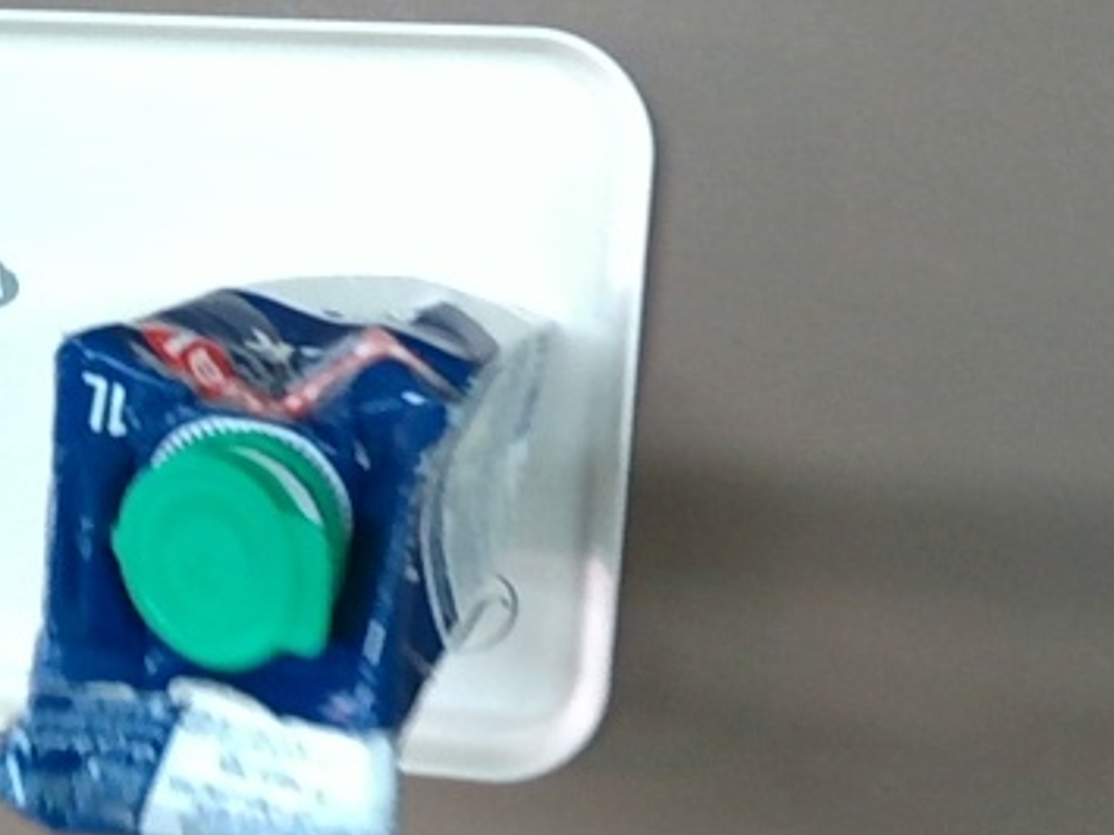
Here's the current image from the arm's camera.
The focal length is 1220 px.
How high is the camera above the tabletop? 35.6 cm
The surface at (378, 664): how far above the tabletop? 20.4 cm
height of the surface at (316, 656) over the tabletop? 20.6 cm
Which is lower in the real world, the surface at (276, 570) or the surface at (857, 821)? the surface at (857, 821)
